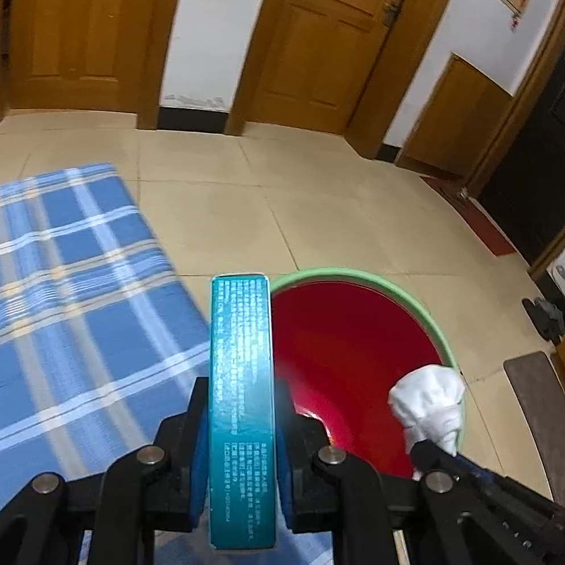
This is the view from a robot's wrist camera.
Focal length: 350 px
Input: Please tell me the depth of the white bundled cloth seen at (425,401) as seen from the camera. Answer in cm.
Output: 19.1 centimeters
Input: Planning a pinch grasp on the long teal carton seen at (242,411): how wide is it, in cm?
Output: 1.9 centimeters
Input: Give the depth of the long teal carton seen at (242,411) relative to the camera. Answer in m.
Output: 0.099 meters
